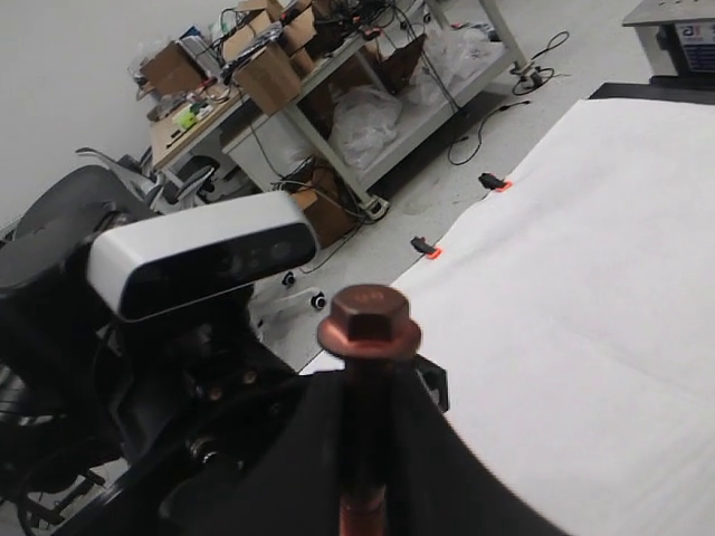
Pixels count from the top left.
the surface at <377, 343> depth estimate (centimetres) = 10
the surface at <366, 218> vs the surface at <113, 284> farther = surface at <366, 218>
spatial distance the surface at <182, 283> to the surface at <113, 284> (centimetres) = 2
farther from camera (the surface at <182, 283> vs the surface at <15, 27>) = surface at <15, 27>
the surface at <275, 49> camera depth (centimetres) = 214
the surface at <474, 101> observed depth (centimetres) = 274
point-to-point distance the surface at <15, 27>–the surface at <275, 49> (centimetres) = 218
